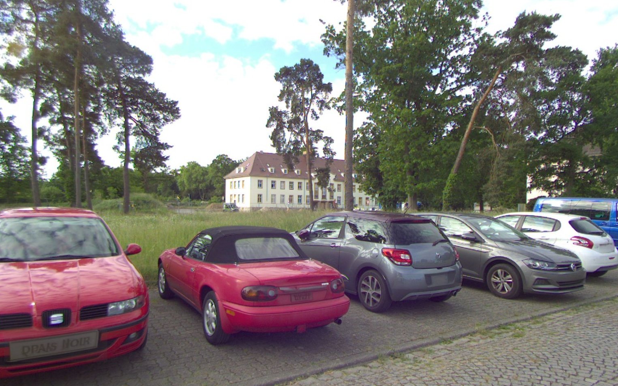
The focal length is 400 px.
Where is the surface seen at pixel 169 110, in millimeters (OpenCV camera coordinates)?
(-15686, -8933, 44315)

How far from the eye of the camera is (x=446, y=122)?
50096 mm

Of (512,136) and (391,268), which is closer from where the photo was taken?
(391,268)

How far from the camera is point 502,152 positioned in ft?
133

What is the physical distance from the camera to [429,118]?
4801 centimetres

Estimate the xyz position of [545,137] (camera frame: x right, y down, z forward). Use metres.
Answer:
(28.35, -6.46, 49.92)

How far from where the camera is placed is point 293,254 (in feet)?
16.6

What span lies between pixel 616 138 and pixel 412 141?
31.1 meters

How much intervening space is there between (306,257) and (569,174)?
176 feet

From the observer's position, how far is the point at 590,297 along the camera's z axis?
24.6 feet

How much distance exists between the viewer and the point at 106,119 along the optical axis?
40.6 m

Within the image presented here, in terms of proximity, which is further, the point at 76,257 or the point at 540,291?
the point at 540,291

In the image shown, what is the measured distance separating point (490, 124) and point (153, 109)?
37.5 m

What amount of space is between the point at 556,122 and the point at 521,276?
50.7 metres

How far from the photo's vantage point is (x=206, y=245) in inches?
192

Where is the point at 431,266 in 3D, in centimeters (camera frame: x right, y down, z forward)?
(181, 105, 598)

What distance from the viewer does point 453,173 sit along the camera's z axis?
4283 cm

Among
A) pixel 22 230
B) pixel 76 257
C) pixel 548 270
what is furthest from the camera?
pixel 548 270

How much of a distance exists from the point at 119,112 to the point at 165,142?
6982mm

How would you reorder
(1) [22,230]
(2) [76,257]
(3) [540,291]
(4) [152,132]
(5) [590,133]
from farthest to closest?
(5) [590,133] > (4) [152,132] > (3) [540,291] > (1) [22,230] > (2) [76,257]

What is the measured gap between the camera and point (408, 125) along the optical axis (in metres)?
47.4

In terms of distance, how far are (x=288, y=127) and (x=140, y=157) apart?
21.2 meters

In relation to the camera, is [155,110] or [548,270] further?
[155,110]
